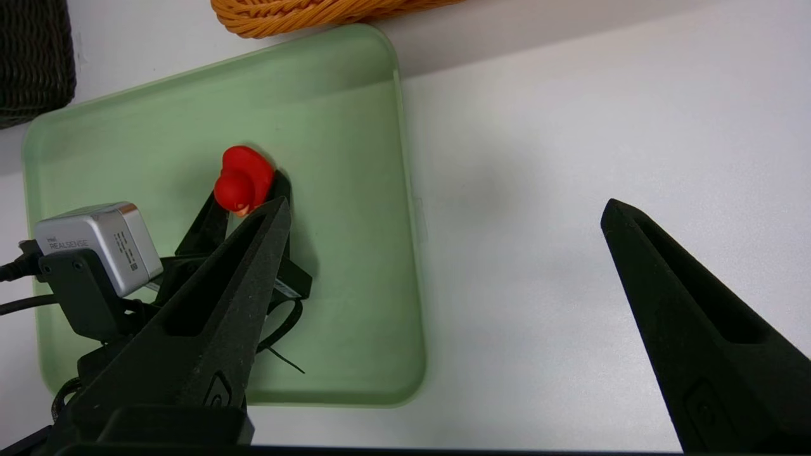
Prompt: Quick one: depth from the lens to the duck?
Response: Around 28.7 centimeters.

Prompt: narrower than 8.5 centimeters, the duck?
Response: Yes.

